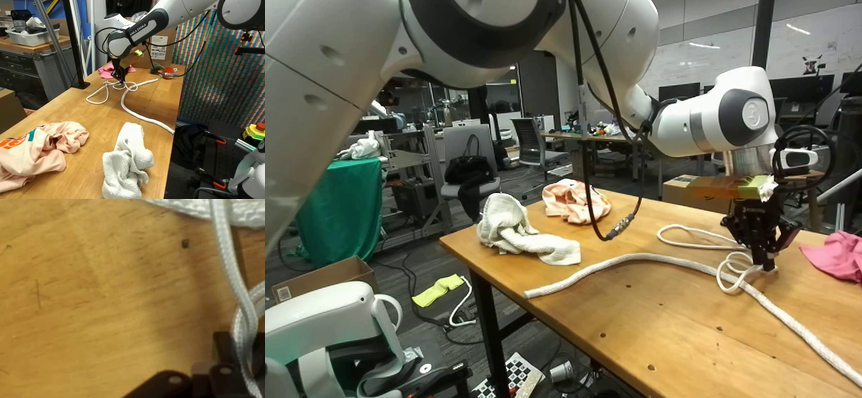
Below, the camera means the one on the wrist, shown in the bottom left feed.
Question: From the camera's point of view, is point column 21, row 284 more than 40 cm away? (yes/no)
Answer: No.

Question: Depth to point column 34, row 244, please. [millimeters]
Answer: 202 mm.

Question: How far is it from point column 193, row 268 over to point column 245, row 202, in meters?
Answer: 0.042 m.

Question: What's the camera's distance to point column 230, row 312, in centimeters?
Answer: 17.6 cm.

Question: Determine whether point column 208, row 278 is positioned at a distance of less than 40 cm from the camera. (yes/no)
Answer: Yes.

